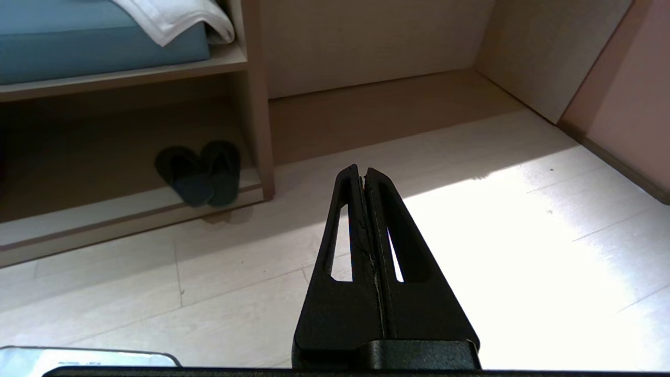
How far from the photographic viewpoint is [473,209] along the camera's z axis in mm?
1023

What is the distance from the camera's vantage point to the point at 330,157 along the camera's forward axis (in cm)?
114.6

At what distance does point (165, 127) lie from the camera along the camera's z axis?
1074 millimetres

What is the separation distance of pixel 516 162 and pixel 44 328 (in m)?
1.410

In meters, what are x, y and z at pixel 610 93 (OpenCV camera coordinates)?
(0.973, -0.335, 1.170)

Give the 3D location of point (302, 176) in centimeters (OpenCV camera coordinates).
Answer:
(-10.4, -3.8, 107.4)

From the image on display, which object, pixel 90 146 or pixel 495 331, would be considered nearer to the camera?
pixel 495 331

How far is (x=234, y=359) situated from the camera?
0.690m

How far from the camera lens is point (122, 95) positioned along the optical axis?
3.578 ft

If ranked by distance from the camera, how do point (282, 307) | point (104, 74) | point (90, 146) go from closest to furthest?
point (104, 74)
point (282, 307)
point (90, 146)

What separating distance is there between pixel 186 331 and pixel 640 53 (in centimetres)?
153.8

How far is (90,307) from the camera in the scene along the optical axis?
0.748m

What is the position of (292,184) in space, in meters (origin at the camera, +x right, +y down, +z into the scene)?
(-0.132, -0.013, 1.049)

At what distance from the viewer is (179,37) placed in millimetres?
635

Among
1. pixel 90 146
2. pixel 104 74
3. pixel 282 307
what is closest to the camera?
pixel 104 74

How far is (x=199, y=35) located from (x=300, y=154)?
1.795 feet

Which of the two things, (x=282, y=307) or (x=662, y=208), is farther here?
(x=662, y=208)

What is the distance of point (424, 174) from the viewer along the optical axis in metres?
1.118

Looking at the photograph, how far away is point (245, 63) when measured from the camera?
69.8 cm

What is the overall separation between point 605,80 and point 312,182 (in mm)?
1096

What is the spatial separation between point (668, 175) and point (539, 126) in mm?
429

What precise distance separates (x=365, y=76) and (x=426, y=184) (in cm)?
63.4

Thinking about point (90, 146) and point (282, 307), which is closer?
point (282, 307)
